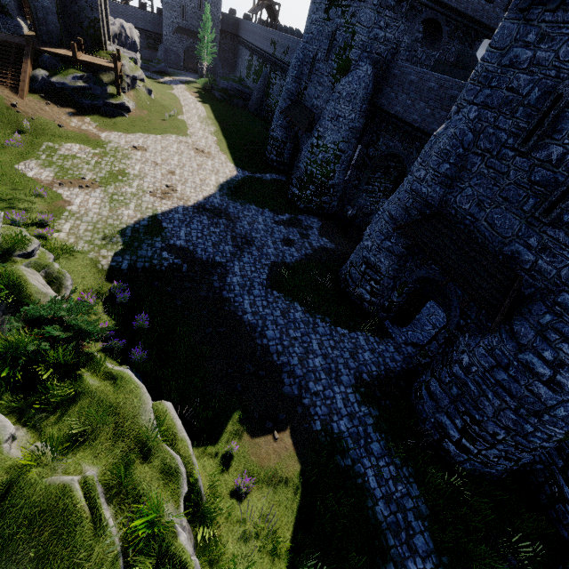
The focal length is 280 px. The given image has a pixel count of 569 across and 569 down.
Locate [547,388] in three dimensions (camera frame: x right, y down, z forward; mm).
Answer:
(7950, 3134, 8609)

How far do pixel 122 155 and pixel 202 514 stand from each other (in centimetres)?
2405

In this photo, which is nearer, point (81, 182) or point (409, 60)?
point (81, 182)

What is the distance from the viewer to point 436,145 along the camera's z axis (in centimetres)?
1227

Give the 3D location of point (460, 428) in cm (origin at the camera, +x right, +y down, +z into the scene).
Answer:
(667, 545, 1080)

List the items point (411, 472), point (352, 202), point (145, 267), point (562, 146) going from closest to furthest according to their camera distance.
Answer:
1. point (562, 146)
2. point (411, 472)
3. point (145, 267)
4. point (352, 202)

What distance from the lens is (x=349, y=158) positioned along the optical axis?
23250 mm

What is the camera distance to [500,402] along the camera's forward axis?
961 cm

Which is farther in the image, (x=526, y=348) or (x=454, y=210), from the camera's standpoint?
(x=454, y=210)

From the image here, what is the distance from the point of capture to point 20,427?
6.70m

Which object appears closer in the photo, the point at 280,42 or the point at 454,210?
the point at 454,210

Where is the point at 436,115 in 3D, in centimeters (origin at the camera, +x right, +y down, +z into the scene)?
(852, -952, 1598)

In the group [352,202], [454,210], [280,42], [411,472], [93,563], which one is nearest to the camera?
[93,563]

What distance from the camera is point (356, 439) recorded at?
10.8m

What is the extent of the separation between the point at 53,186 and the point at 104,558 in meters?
18.9

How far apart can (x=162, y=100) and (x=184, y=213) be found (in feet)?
86.1

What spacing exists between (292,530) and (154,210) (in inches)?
677

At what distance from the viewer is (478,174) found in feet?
36.6

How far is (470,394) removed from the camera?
1048 centimetres

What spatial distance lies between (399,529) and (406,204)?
12.7m

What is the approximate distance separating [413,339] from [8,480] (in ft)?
53.2

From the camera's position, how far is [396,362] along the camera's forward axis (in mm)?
14148

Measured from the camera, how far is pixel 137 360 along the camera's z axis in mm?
10188
